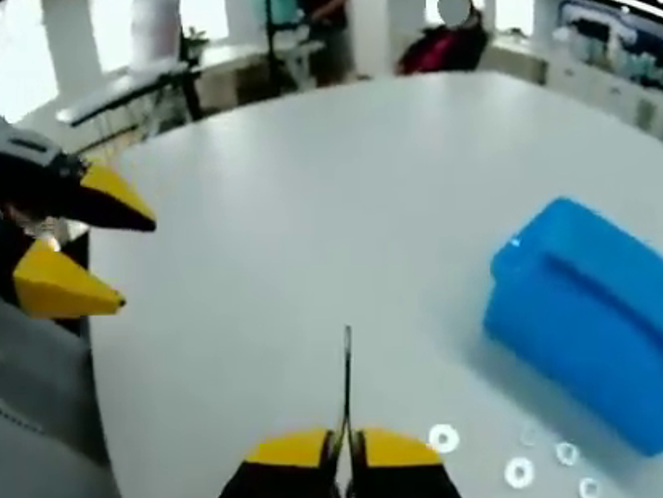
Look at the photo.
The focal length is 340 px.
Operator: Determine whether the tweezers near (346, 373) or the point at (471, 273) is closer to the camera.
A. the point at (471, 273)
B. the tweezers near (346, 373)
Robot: B
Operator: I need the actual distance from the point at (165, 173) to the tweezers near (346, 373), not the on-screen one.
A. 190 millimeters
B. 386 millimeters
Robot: B
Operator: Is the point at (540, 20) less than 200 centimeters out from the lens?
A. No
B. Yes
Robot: A
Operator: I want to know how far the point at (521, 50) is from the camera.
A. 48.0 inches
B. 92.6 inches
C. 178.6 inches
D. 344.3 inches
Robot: B
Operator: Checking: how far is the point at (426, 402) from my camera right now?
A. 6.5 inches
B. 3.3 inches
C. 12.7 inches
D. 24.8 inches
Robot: A
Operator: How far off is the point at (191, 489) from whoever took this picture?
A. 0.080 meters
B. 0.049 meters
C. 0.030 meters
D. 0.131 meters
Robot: D
